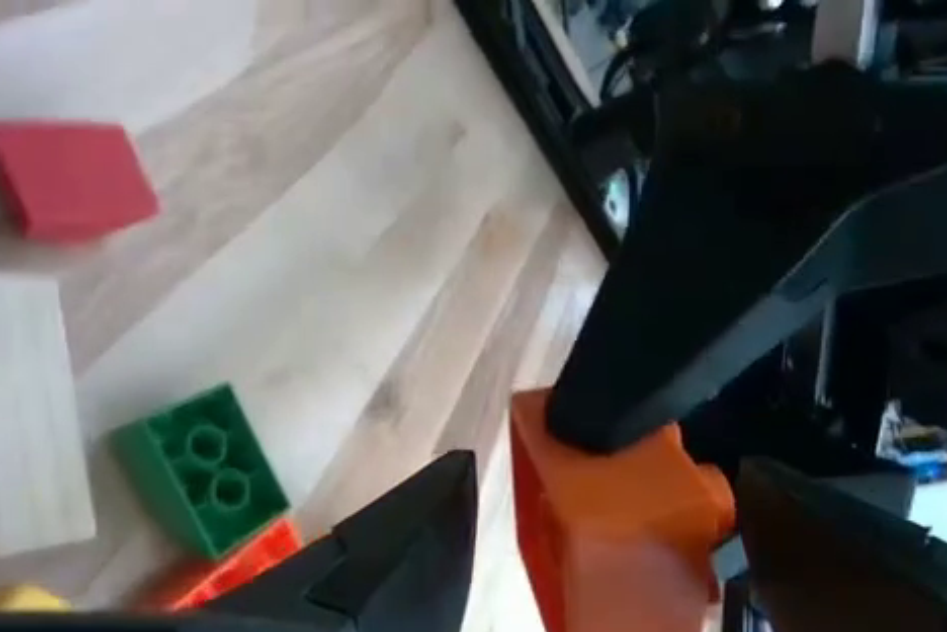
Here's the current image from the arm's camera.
Knock the red block at (x=65, y=163) into the orange brick at (x=622, y=513): which way does the orange brick at (x=622, y=513) go on camera, right or left?
[1] right
[2] left
1

Starting at the red block at (x=65, y=163) in the picture, which direction, left or right, leads horizontally to the orange brick at (x=622, y=513)?
[1] right
[2] left
1

If detections are sorted by top-left-origin y in ascending order, which comes first, the red block at (x=65, y=163) or the orange brick at (x=622, y=513)?
[1] the orange brick
[2] the red block
2

